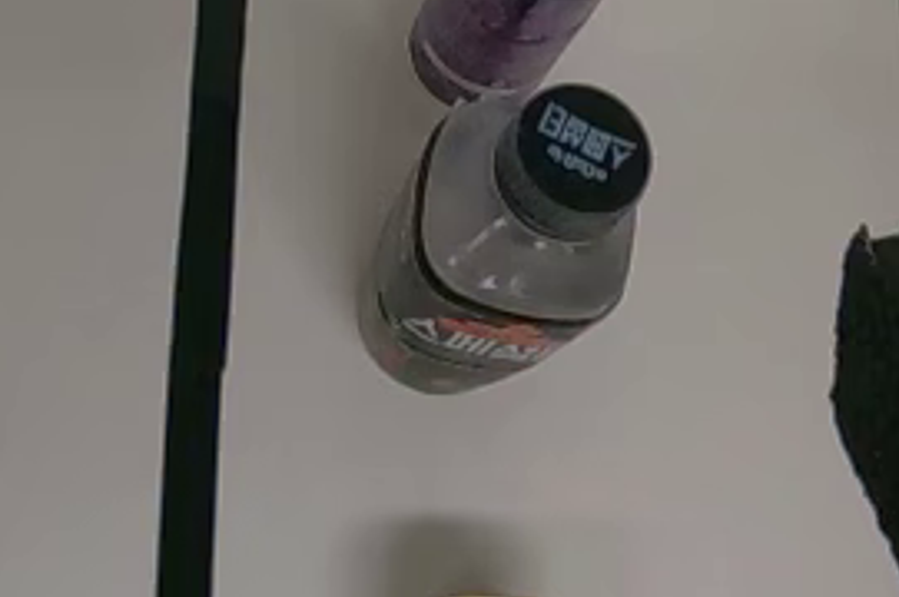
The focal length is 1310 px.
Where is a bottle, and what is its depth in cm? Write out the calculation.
Position in the image: (502, 260)
Opposite edges: (399, 203), (625, 278)
Size in pixels = sqrt((625 - 399)^2 + (278 - 203)^2) = 238 px
True size: about 7.1 cm
Distance = focal length * true size / size in pixels = 1310 * 7.1 / 238 = 39.1 cm
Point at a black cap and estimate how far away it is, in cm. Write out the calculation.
Position in the image: (575, 167)
Opposite edges: (519, 214), (625, 109)
Size in pixels = sqrt((625 - 519)^2 + (214 - 109)^2) = 149 px
True size: about 4.1 cm
Distance = focal length * true size / size in pixels = 1310 * 4.1 / 149 = 36.0 cm
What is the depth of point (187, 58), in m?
0.505
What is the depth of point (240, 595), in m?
0.439
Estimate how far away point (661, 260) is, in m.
0.529
